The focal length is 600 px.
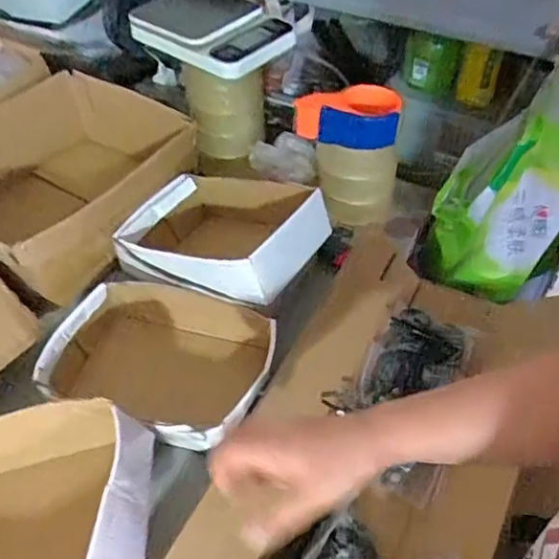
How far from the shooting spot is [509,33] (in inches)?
27.68

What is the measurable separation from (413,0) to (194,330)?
48.0 centimetres

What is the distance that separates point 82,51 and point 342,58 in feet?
1.84

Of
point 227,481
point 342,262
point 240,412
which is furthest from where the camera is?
point 342,262

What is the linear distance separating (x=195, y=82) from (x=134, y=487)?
59.0 cm

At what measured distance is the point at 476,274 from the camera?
88.9cm

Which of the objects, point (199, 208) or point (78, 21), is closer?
point (199, 208)

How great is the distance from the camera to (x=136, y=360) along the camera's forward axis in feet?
2.55

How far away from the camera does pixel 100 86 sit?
3.177 feet

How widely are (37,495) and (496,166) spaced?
0.67m

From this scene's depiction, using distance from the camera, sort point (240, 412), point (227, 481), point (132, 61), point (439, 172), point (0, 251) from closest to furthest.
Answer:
point (227, 481) → point (240, 412) → point (0, 251) → point (439, 172) → point (132, 61)

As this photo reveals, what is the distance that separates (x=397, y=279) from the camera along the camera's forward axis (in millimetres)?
821

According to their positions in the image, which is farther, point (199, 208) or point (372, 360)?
point (199, 208)

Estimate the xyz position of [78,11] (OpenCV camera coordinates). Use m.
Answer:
(-0.375, -0.501, 1.149)

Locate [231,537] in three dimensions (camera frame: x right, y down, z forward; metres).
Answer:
(-0.046, 0.248, 0.573)

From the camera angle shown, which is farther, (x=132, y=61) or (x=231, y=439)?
(x=132, y=61)

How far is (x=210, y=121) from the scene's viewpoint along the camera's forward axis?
94.2 centimetres

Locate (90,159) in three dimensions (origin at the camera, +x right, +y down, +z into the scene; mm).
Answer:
(-333, -212, 1083)

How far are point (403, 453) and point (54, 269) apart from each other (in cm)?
49.1

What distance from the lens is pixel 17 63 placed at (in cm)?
102.2

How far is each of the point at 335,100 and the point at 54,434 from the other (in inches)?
22.32

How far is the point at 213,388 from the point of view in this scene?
0.78 metres

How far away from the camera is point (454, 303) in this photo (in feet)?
2.64
